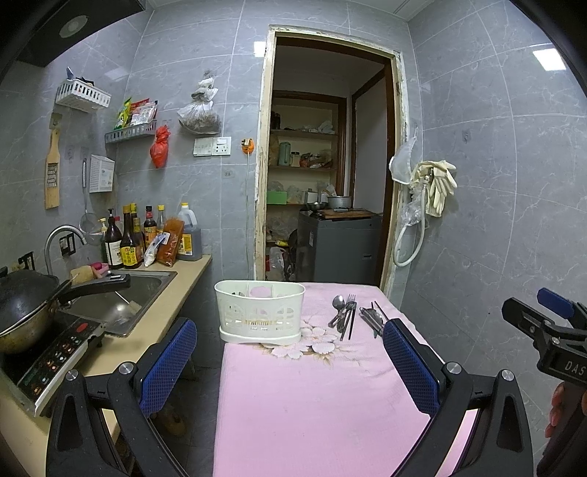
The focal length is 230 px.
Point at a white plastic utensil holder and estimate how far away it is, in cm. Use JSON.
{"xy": [261, 312], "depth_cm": 42.9}
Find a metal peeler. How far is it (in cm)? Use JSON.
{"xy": [371, 317], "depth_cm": 54.7}
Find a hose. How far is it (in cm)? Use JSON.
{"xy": [423, 212], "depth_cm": 89.6}
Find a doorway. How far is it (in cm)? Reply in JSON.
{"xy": [327, 165], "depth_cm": 217.2}
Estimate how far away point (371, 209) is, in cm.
168.2
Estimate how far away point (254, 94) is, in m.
0.81
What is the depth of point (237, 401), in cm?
31.1
